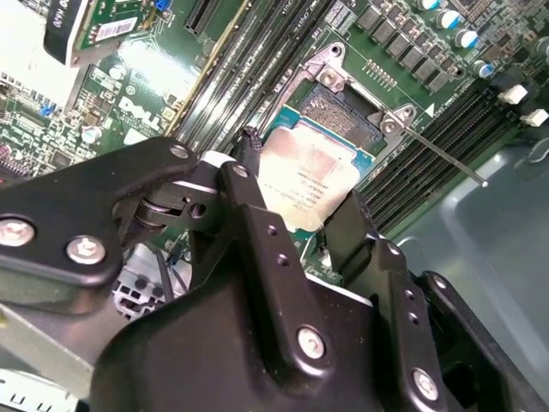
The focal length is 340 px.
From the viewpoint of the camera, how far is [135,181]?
87mm

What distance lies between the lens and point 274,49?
0.183 meters

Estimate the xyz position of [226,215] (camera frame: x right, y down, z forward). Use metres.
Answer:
(-0.014, 0.004, 0.100)

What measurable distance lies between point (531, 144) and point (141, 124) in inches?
9.18

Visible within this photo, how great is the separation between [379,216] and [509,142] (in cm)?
9.1

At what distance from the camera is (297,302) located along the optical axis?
0.071 m

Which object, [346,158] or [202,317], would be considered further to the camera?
[346,158]

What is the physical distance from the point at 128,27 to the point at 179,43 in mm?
38

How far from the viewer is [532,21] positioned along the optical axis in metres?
0.172

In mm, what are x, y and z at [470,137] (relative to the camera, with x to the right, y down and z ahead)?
(119, -40, 204)

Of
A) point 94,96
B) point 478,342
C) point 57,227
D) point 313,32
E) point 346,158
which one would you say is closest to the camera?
point 57,227

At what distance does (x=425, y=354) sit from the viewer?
78 millimetres

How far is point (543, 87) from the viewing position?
0.620 ft

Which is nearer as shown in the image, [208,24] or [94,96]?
[208,24]

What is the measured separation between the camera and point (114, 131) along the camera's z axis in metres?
0.215

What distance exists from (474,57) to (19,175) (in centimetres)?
29.5

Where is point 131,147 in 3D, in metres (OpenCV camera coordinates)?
(-0.041, -0.016, 0.098)

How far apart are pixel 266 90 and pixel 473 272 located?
6.02 inches

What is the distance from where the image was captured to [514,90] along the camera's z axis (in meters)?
0.174

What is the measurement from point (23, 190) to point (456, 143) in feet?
0.709

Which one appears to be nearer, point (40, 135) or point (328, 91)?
point (328, 91)

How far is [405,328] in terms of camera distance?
3.23 inches

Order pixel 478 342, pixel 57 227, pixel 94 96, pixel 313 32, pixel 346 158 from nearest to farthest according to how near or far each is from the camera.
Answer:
pixel 57 227, pixel 478 342, pixel 346 158, pixel 313 32, pixel 94 96
